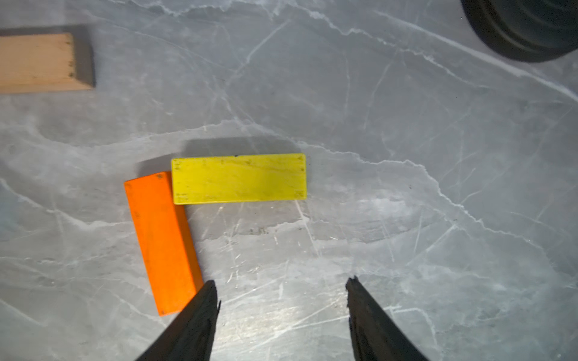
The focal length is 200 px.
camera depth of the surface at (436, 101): 155 mm.
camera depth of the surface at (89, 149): 149 mm.
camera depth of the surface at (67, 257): 151 mm.
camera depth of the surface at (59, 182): 149 mm.
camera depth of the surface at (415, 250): 158 mm.
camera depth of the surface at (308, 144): 153 mm.
